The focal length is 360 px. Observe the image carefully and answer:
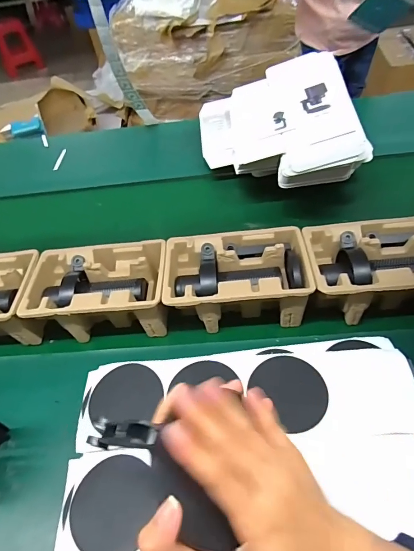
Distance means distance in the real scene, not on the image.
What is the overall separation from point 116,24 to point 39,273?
173.8 cm

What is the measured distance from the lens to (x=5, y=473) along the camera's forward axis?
496 mm

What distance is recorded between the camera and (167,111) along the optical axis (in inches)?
81.62

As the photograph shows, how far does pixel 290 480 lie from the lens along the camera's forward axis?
24.2cm

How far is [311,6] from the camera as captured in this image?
1165mm

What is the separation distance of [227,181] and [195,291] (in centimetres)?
40.7

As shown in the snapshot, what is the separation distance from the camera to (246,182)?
0.850 m

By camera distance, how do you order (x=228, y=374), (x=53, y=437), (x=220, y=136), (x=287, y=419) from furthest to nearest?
(x=220, y=136) → (x=53, y=437) → (x=228, y=374) → (x=287, y=419)

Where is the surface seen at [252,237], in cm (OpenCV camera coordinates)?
(7.8, -6.5, 61.0)

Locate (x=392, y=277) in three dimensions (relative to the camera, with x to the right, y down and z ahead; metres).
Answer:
(0.259, 0.002, 0.497)

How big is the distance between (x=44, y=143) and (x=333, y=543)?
1269mm

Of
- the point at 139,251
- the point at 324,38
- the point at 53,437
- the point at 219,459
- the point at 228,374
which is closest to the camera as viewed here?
the point at 219,459

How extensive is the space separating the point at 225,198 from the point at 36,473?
2.184 feet

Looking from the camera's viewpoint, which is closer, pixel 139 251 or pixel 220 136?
pixel 139 251

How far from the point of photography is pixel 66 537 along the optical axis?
370mm

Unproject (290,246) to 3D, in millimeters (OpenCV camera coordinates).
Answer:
(140, -48, 601)

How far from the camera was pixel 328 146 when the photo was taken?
73.5 centimetres

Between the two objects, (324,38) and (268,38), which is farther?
(268,38)

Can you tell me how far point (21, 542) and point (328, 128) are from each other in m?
0.869

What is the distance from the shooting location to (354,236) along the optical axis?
58.0 cm

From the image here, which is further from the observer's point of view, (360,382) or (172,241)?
(172,241)

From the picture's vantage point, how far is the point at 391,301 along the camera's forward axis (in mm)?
576

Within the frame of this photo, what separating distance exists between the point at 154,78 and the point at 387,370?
197.6cm
